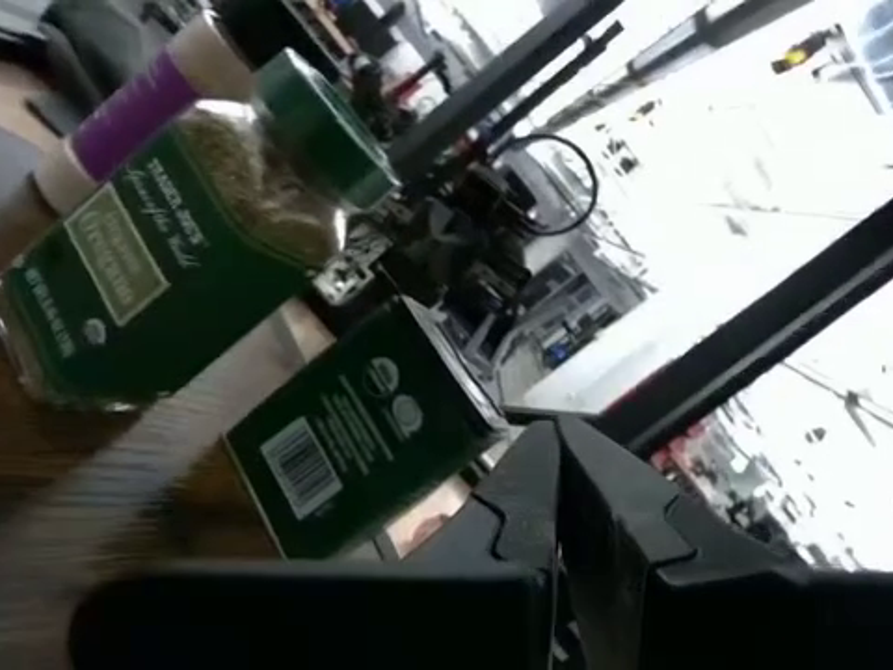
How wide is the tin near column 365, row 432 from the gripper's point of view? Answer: A gripper closing on the tin near column 365, row 432 needs an opening of about 58 mm.
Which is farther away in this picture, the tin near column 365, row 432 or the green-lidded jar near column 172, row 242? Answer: Of the tin near column 365, row 432 and the green-lidded jar near column 172, row 242, the one farther from the camera is the tin.
